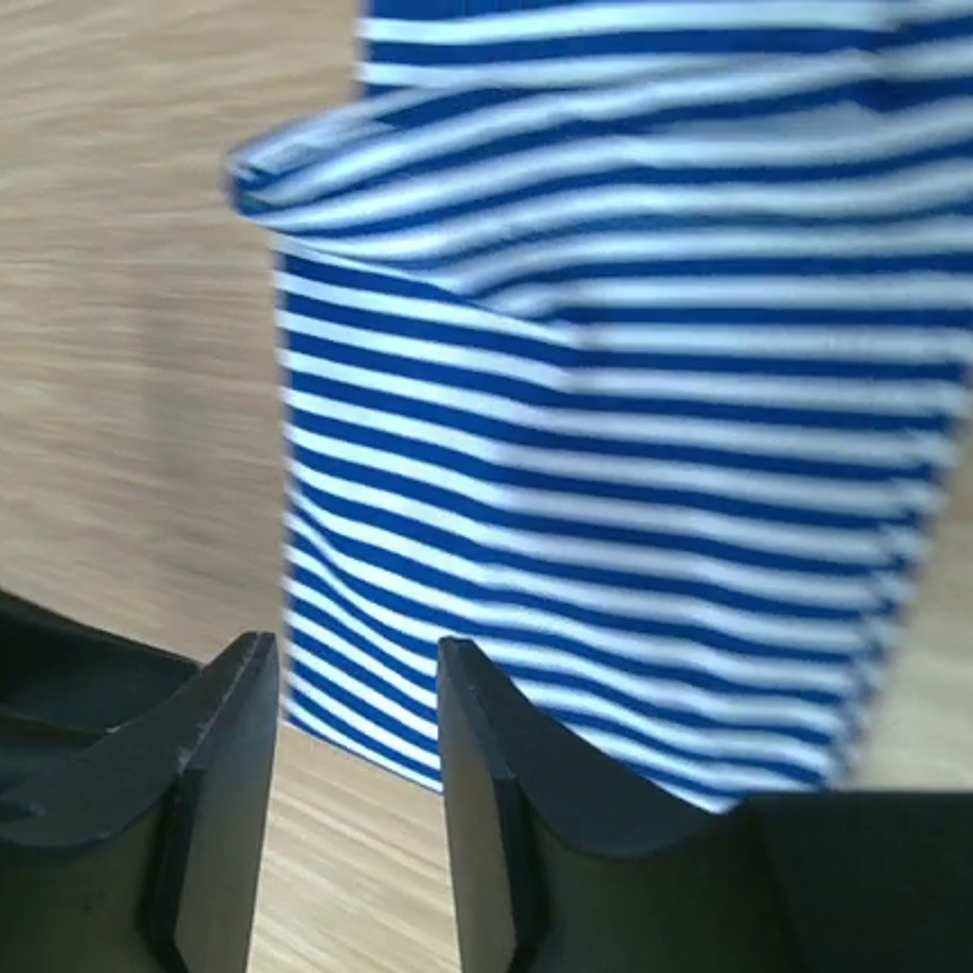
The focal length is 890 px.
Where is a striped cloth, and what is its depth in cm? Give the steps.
Position in the image: (645, 271)
Edge pixels: (289, 404), (971, 404)
Apparent size = 971 − 289 = 682 px
Real size ≈ 15.7 cm
Distance = focal length × real size ÷ apparent size = 890 × 15.7 ÷ 682 = 20.5 cm
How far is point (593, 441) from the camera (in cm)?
19.9
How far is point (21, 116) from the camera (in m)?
0.343
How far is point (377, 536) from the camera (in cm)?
23.4
